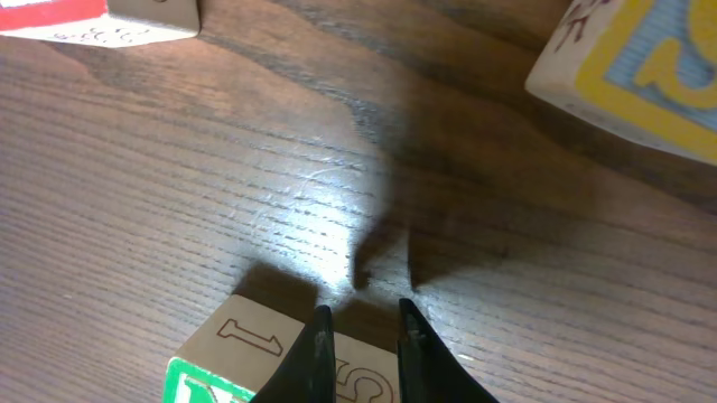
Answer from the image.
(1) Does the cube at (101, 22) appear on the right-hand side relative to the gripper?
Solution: No
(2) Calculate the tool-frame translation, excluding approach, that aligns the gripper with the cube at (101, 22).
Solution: Left 5.1cm and up 7.3cm
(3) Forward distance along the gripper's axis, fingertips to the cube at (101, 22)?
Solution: 0.8cm
